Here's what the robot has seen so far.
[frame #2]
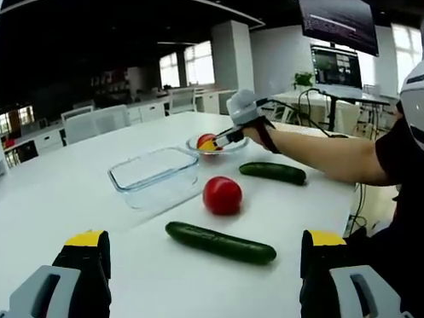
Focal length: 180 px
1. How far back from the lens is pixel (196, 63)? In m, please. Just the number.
4.8
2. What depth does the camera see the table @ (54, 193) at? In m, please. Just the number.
0.4
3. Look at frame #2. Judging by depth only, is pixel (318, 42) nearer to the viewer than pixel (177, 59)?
yes
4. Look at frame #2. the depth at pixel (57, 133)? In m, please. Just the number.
1.6
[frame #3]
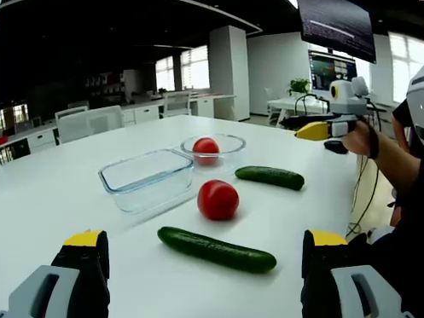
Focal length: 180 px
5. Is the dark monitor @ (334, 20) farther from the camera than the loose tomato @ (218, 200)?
yes
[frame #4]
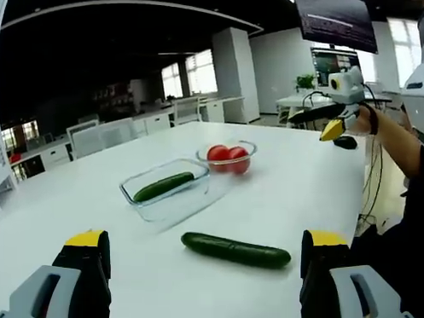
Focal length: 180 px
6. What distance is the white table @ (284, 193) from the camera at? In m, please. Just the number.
0.4
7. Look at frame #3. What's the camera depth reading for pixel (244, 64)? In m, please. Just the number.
3.9
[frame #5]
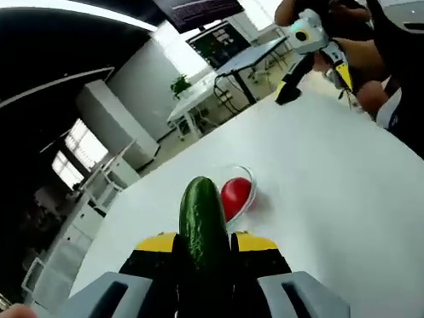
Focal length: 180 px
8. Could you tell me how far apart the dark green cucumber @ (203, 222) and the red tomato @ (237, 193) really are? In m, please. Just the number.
0.2
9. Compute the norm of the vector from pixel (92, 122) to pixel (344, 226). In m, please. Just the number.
4.5
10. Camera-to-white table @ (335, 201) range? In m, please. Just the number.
0.2
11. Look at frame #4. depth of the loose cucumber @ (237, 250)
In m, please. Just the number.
0.2
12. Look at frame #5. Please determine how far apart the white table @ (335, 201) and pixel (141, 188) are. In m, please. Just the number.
0.8
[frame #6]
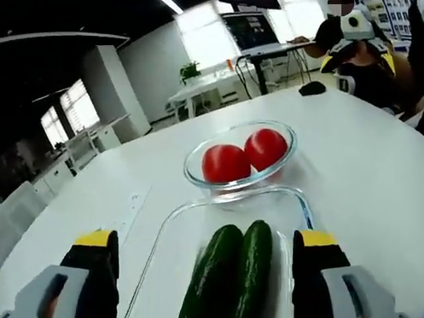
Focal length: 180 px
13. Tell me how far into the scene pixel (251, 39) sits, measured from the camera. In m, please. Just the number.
0.7
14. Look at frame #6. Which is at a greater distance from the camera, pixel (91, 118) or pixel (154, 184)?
pixel (91, 118)
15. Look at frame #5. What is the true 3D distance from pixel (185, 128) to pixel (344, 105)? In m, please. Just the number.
2.3
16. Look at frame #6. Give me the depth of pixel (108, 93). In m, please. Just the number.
3.2
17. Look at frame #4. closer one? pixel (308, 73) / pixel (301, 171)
pixel (301, 171)
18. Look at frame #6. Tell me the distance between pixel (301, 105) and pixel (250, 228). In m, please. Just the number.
0.4
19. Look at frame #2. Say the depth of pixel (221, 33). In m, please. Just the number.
3.6
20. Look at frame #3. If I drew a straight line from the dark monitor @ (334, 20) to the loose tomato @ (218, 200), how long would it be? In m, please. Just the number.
1.0
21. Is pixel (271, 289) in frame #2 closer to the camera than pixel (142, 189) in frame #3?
yes
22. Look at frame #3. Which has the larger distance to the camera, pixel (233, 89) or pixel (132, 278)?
pixel (233, 89)
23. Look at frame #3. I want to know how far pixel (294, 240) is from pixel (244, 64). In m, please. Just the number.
4.5
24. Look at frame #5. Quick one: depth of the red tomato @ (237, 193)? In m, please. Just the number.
0.3
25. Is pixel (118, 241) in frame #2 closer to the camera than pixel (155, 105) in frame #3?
yes
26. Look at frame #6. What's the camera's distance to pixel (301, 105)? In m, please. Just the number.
0.5
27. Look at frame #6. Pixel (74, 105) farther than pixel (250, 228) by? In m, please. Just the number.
3.6
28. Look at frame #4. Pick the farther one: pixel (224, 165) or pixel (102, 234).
pixel (224, 165)
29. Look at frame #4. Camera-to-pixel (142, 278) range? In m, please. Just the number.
0.2
